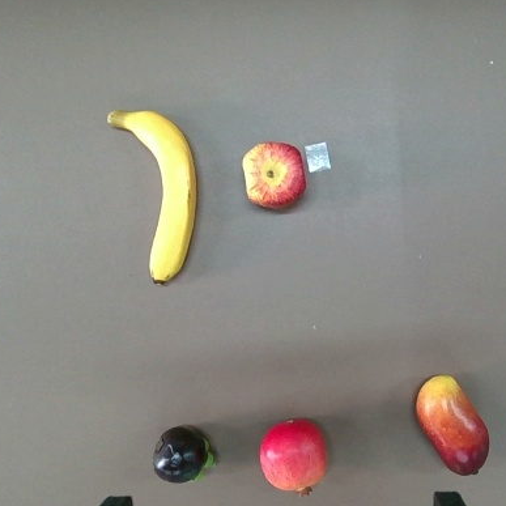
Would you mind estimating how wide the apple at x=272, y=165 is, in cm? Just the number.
6.0

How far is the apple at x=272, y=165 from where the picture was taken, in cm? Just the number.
50.7

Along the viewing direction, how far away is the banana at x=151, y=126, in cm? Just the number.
53.7

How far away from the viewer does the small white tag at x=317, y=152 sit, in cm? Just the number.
56.4

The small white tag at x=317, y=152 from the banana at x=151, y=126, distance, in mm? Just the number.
180

